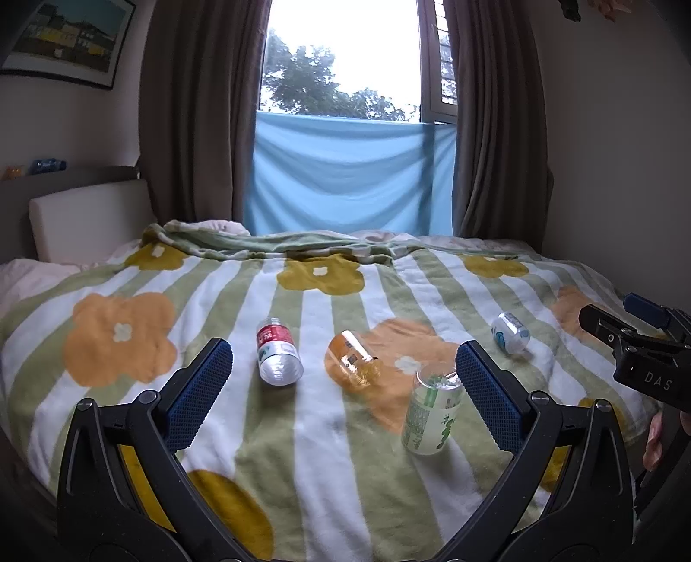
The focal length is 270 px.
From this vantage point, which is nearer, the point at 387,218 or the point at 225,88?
the point at 225,88

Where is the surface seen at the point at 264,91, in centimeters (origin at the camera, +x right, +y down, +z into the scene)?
(-40.2, -90.6, 107.5)

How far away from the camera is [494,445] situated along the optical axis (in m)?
0.245

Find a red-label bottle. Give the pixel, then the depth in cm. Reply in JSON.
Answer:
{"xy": [278, 357], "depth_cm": 35.4}

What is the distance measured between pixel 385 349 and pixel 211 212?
36.70 inches

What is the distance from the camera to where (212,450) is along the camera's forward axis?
9.15 inches

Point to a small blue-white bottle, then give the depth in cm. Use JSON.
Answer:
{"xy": [510, 332], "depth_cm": 42.7}

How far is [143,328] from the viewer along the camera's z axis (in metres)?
0.404

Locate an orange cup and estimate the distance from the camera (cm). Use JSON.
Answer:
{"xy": [354, 358], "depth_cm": 37.6}

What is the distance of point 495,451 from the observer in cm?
23.5

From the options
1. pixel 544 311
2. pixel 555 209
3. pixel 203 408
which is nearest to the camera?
pixel 203 408

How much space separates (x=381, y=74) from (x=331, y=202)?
781 mm

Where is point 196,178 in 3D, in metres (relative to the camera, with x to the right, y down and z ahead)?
(-0.620, -0.391, 0.950)

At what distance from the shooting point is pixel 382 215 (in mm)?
1339

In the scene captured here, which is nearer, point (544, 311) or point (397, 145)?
point (544, 311)

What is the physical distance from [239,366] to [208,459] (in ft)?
0.619

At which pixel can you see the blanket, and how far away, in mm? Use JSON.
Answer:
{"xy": [302, 432], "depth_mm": 283}

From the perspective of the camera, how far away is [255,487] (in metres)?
0.200

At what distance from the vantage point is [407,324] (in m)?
0.548

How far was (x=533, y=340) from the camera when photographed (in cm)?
45.0

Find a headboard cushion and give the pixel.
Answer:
[86, 216]

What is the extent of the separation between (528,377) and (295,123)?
1279 mm
